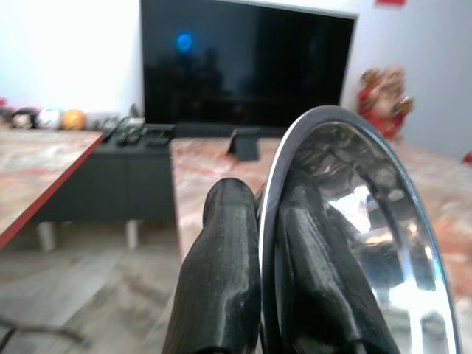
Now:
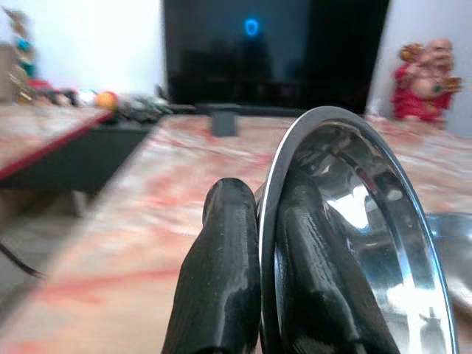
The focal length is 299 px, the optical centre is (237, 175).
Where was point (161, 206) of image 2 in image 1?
hidden
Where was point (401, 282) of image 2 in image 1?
moved
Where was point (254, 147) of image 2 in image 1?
hidden
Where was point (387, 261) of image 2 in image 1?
moved
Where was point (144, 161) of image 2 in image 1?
[188, 192]
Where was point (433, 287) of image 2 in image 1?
moved
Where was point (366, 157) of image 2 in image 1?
moved
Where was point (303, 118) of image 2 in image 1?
on the gripper
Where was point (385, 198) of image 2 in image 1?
moved
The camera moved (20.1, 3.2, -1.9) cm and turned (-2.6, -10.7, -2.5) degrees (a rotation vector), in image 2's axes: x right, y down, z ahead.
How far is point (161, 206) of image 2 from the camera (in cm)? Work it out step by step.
Same point in image 1: hidden, so can't triangulate
Depth by eye ≈ 43.9 cm
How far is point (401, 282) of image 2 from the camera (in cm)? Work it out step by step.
Same point in image 1: it moved, so can't triangulate
Depth by eye ≈ 17.4 cm
